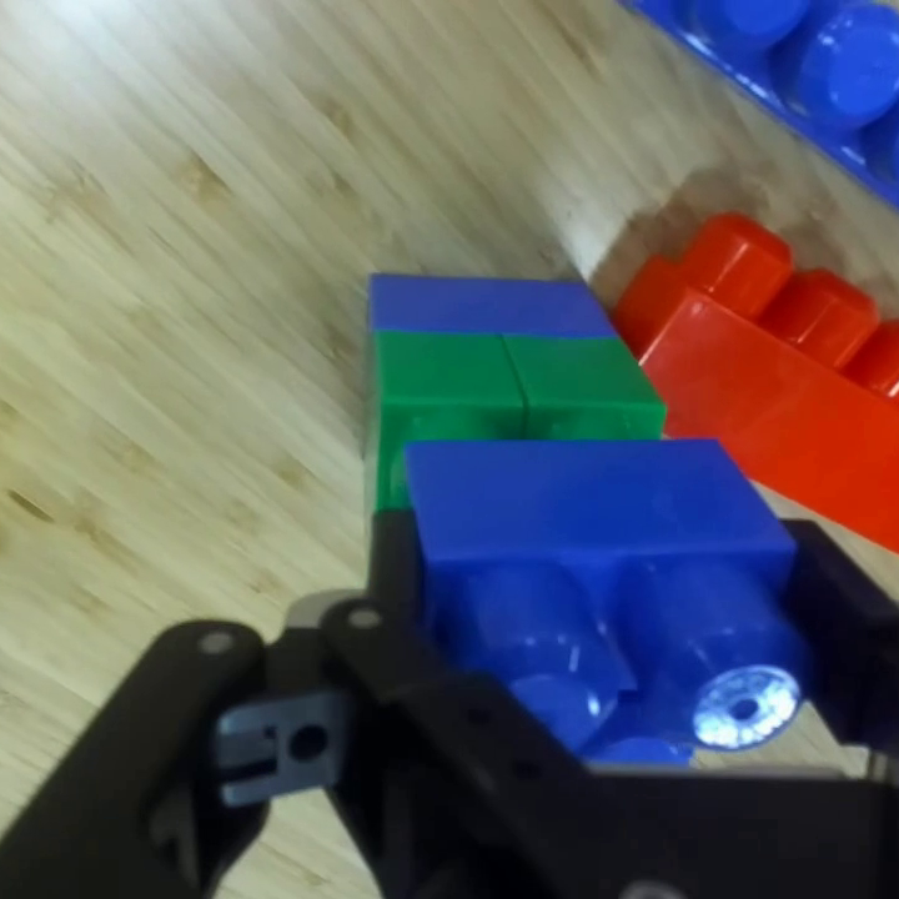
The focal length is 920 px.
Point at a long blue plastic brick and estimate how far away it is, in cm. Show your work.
Pixel: (418, 304)
Edge pixels: (368, 302), (604, 310)
Size in pixels = √((604 - 368)² + (310 - 302)²) = 236 px
Physical size ≈ 6.3 cm
Distance from the camera = focal length × physical size / size in pixels = 920 × 6.3 / 236 = 24.6 cm
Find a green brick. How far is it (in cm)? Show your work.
Pixel: (584, 382)
Edge pixels: (521, 388), (652, 388)
Size in pixels = 652 - 521 = 131 px
Physical size ≈ 2.9 cm
Distance from the camera = focal length × physical size / size in pixels = 920 × 2.9 / 131 = 20.4 cm
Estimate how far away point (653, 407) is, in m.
0.196
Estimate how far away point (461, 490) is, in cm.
16.2
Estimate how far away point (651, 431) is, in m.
0.197
